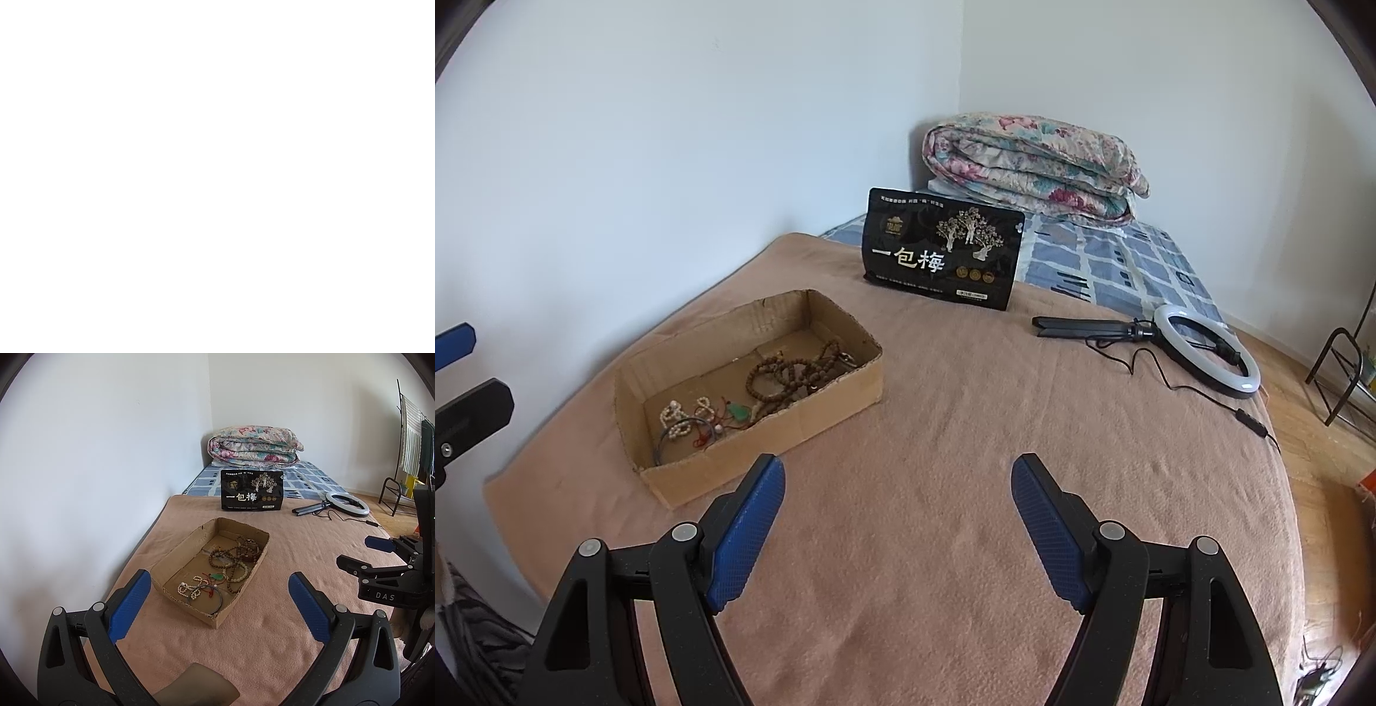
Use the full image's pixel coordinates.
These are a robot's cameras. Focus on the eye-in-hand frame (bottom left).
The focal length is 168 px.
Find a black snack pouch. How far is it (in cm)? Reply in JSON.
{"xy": [251, 490], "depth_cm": 59.4}
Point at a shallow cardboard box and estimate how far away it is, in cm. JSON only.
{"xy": [173, 559], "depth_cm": 37.0}
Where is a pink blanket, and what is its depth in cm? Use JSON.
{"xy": [285, 624], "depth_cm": 26.2}
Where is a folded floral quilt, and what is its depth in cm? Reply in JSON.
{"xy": [254, 443], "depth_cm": 113.0}
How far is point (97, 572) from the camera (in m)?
0.314
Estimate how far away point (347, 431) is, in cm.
122.7
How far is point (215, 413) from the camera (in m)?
1.414
